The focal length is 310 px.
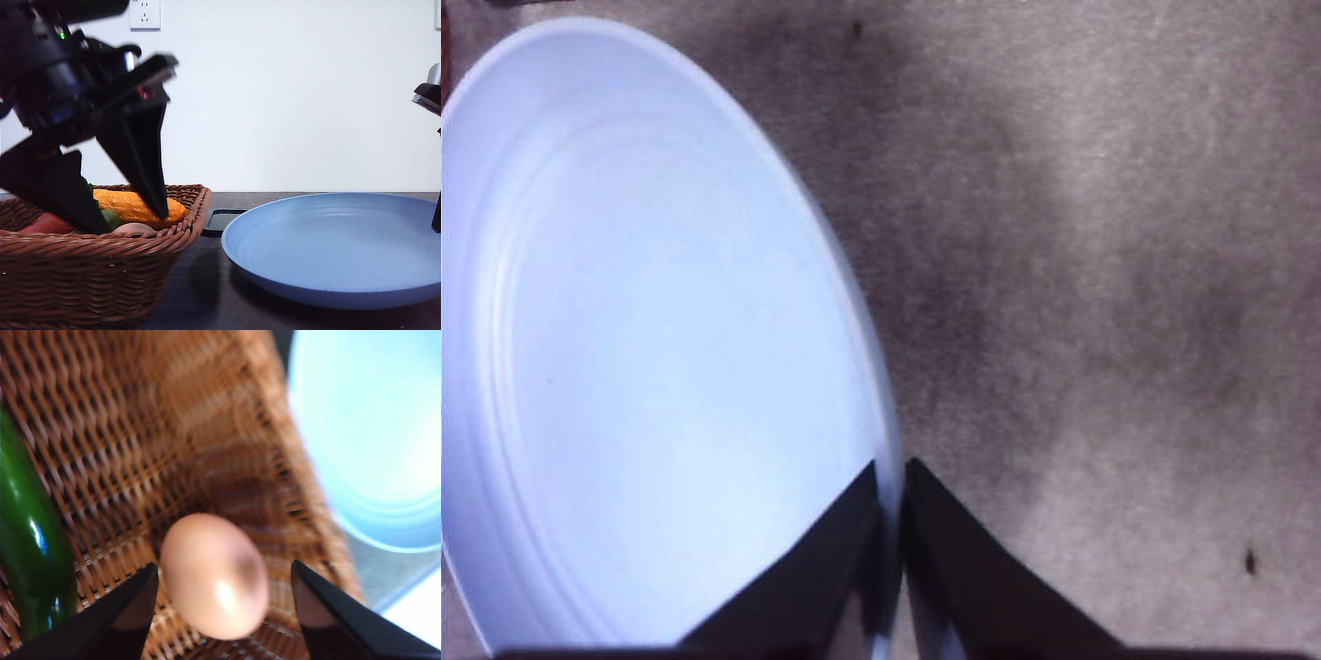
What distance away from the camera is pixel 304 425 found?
0.199m

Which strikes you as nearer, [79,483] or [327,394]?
[79,483]

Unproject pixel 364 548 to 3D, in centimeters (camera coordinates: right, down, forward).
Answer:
(9.8, 3.9, 22.8)

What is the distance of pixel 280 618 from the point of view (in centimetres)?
16.4

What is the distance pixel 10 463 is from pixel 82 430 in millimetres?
39

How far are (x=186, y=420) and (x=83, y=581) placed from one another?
87 millimetres

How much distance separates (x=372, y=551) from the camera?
23.2 centimetres

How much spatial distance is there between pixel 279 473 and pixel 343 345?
0.444 feet

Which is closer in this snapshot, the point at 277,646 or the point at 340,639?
the point at 340,639

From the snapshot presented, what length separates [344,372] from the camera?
0.699 feet

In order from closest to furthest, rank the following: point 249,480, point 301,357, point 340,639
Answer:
point 340,639 → point 249,480 → point 301,357

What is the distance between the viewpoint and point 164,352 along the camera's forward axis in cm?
14.1

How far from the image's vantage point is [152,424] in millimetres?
153

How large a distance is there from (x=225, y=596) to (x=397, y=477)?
6.86 inches

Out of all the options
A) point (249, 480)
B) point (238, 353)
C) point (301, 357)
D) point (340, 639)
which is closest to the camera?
point (340, 639)

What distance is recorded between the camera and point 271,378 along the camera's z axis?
120mm

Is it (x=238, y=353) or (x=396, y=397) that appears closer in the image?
(x=238, y=353)

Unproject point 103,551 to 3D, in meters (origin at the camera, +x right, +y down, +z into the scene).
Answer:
(-0.058, 0.026, 0.145)

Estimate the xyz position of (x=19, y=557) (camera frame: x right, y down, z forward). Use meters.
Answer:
(-0.073, 0.022, 0.109)

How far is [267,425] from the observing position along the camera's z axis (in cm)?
12.5

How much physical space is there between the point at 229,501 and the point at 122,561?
58 millimetres

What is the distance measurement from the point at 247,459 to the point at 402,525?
0.511ft

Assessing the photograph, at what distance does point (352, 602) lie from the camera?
9.2cm
